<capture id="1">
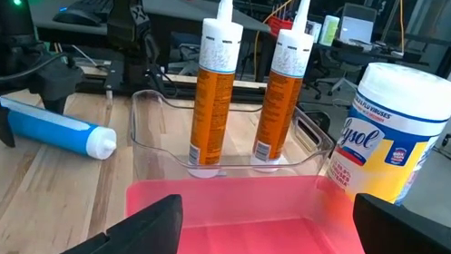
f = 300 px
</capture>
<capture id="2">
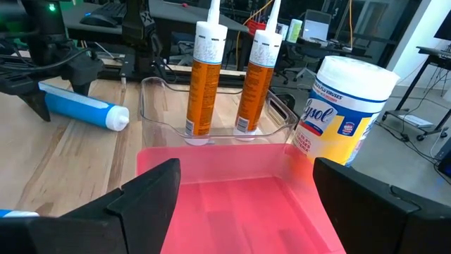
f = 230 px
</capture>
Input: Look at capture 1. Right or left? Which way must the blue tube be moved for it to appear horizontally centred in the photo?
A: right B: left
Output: A
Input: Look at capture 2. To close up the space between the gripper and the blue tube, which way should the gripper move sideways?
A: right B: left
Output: B
